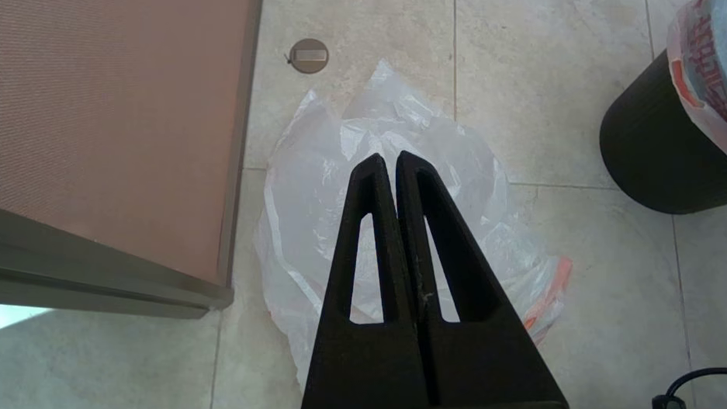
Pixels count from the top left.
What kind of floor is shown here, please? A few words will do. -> Light beige tiled floor
How far does the spot at 229,212 lie from the point of view of this shot? Report lengths in millimeters. Roughly is fine. Just the number. -> 640
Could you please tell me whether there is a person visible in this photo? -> No, there is no person visible.
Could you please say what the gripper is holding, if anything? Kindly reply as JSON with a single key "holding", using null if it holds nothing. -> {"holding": null}
